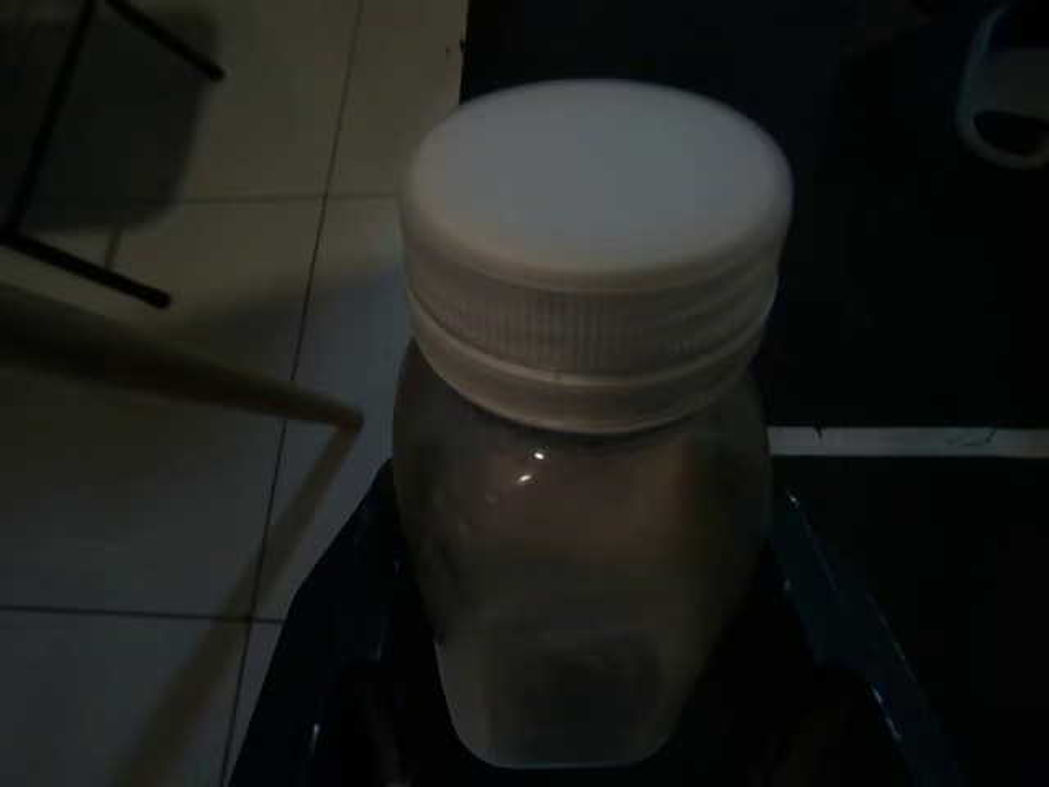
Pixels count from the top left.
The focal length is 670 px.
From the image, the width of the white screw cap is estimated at 34 mm.
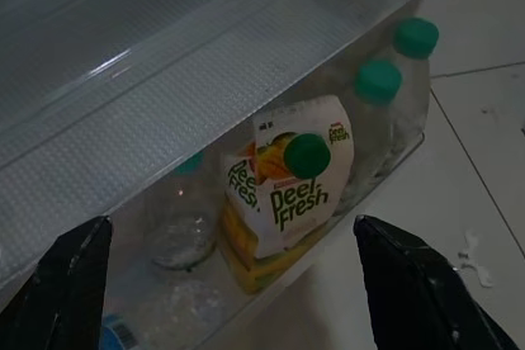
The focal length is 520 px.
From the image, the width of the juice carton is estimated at 74 mm.
